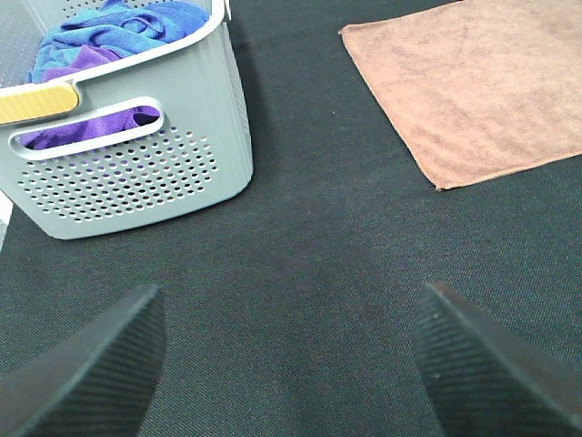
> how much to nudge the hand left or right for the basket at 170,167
10.5 cm left, roughly.
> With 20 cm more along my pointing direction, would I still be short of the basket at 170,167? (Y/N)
Y.
